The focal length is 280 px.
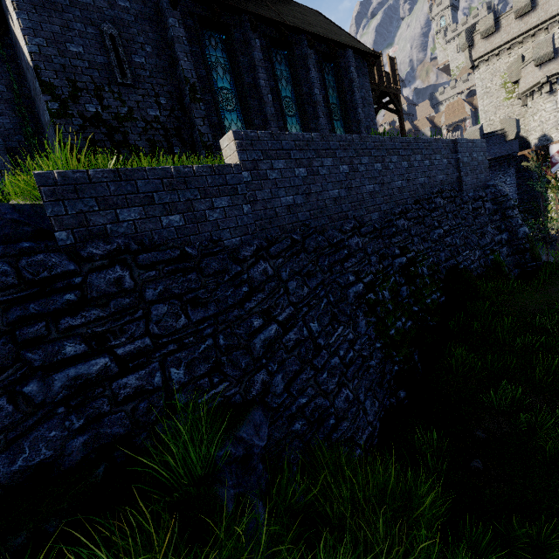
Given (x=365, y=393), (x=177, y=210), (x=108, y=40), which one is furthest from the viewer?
(x=108, y=40)

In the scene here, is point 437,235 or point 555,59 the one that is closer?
point 437,235

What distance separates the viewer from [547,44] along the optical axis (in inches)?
1009

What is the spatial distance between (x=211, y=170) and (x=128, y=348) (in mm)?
3123

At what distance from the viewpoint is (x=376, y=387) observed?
639cm

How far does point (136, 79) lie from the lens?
8336 mm

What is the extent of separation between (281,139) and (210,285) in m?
3.42

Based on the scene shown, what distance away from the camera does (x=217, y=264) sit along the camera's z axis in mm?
4773

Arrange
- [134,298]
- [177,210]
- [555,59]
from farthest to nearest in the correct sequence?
1. [555,59]
2. [177,210]
3. [134,298]

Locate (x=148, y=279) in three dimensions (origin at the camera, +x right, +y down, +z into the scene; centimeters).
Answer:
(-190, 1, 404)

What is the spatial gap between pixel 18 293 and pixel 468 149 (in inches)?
583

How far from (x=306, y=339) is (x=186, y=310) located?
2.43m

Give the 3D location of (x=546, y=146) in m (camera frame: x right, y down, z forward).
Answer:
(20.50, -10.23, 21.47)

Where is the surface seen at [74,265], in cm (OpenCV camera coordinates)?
(-261, -18, 357)

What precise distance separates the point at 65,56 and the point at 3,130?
3566 mm

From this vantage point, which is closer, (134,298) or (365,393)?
(134,298)

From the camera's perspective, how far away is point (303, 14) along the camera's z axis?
13.5 m

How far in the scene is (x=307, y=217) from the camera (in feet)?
20.3

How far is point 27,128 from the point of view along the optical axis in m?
8.03

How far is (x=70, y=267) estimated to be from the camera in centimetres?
352

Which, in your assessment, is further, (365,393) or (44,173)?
(365,393)

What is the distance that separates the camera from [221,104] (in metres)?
10.0

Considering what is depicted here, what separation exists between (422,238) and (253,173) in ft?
20.5
